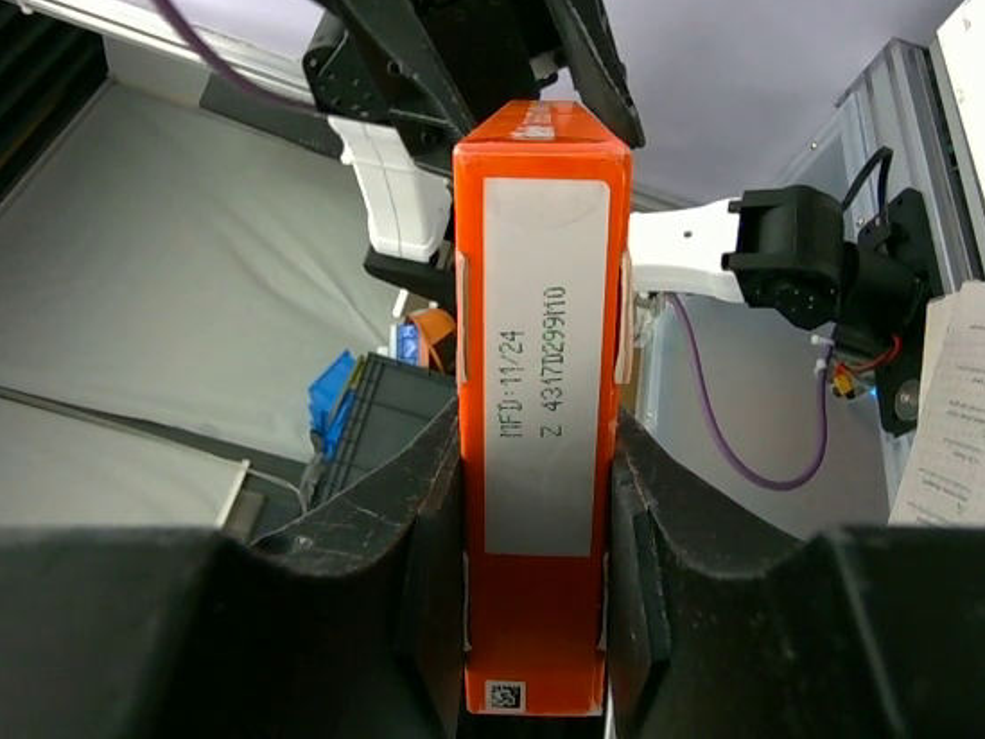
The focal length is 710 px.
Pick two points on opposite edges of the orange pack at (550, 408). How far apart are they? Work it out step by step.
Real size ≈ 2.3 cm
Opposite edges: (460, 408), (616, 408)
Apparent size = 616 - 460 = 156 px
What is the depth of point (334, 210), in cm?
309.6
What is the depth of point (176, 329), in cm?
265.5
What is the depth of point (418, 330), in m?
2.592
